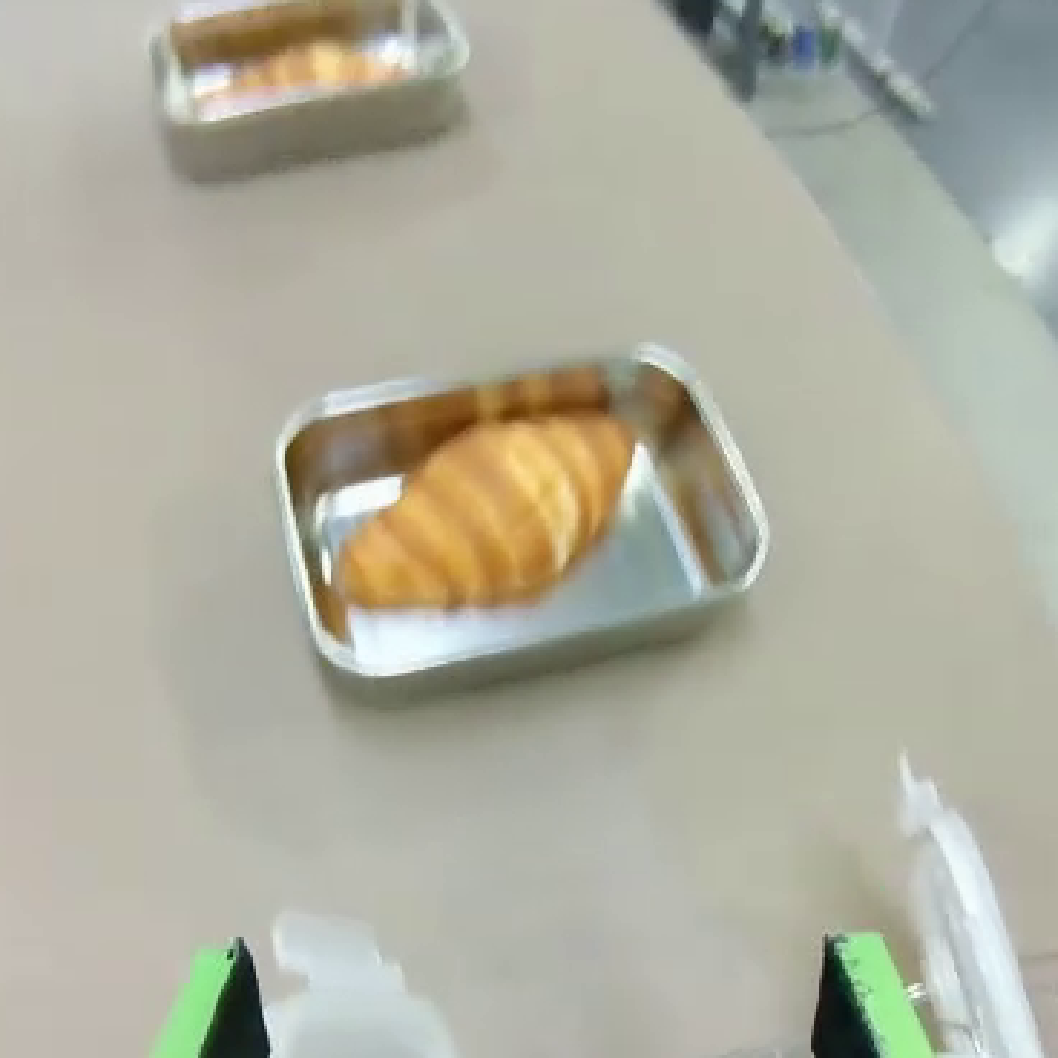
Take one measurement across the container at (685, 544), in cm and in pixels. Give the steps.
Real size ≈ 12.5 cm
Edges: (495, 379), (553, 666)
Size in the image = sqrt((553 - 495)^2 + (666 - 379)^2) = 293 px
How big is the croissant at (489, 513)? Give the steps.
Real size ≈ 11.2 cm
Edges: (357, 529), (617, 499)
Size in the image = sqrt((617 - 357)^2 + (529 - 499)^2) = 262 px
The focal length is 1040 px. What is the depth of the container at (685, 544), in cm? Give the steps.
Depth = focal length * real size / size in the image = 1040 * 12.5 / 293 = 44.4 cm
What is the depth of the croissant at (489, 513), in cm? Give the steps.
Depth = focal length * real size / size in the image = 1040 * 11.2 / 262 = 44.5 cm
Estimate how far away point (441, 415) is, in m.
0.435
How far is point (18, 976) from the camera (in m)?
0.369
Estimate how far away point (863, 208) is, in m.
1.895
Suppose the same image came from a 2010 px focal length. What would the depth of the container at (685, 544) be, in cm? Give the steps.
Depth = focal length * real size / size in the image = 2010 * 12.5 / 293 = 85.8 cm
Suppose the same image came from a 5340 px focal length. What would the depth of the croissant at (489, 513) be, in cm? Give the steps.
Depth = focal length * real size / size in the image = 5340 * 11.2 / 262 = 228.3 cm
